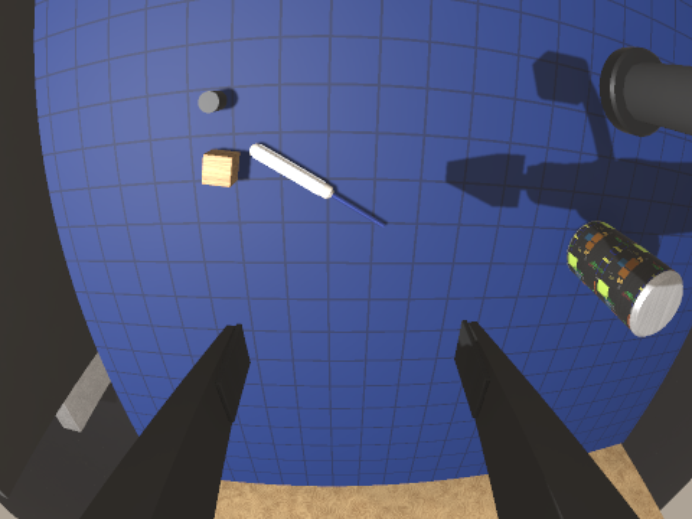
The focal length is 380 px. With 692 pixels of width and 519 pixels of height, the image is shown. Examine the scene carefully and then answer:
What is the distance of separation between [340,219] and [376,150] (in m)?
0.07

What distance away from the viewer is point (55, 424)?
169.9 cm

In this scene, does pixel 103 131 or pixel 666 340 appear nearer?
pixel 103 131

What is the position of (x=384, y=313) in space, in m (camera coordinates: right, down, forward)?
(0.038, 0.054, 0.374)

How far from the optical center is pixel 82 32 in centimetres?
24.1

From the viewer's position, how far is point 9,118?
45.7 cm

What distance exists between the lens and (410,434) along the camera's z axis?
1.523ft

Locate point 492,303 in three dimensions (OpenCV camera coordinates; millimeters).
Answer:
(154, 46, 373)

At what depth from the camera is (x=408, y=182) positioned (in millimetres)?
316

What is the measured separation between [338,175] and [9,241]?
640 millimetres

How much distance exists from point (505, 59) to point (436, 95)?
7.1cm

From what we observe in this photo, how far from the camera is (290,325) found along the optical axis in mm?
378

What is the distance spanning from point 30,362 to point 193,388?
30.24 inches

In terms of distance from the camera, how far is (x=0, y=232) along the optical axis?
471 mm

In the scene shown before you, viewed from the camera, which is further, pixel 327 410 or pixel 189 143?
pixel 327 410

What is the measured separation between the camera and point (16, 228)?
51.4 cm

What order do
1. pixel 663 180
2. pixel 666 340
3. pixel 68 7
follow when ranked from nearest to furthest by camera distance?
pixel 68 7, pixel 663 180, pixel 666 340
